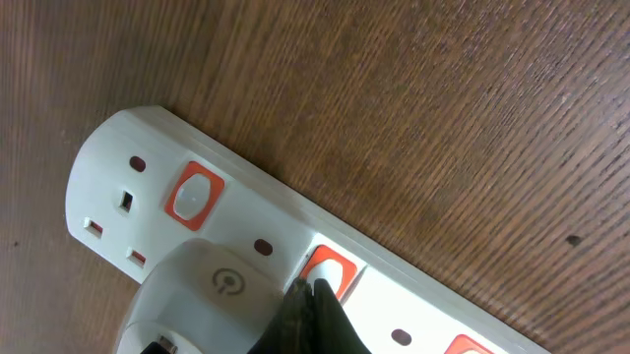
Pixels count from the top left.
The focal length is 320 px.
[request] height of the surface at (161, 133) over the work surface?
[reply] The surface at (161, 133) is 21 millimeters above the work surface.
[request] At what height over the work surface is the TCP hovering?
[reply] The tool tip's height over the work surface is 36 millimeters.
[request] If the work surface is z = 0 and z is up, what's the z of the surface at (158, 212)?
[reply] Relative to the work surface, the height of the surface at (158, 212) is 25 millimeters.
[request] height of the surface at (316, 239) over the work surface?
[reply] The surface at (316, 239) is 22 millimeters above the work surface.
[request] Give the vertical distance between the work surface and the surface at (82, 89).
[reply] The surface at (82, 89) is 0 millimeters above the work surface.
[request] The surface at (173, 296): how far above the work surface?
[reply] The surface at (173, 296) is 56 millimeters above the work surface.
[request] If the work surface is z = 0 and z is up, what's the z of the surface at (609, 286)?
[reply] The surface at (609, 286) is 0 millimeters above the work surface.
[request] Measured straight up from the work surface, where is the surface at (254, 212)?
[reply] The surface at (254, 212) is 23 millimeters above the work surface.
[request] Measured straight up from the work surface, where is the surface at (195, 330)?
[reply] The surface at (195, 330) is 59 millimeters above the work surface.
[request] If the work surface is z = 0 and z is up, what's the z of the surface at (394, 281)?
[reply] Relative to the work surface, the height of the surface at (394, 281) is 20 millimeters.
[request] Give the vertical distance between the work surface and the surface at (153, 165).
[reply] The surface at (153, 165) is 24 millimeters above the work surface.
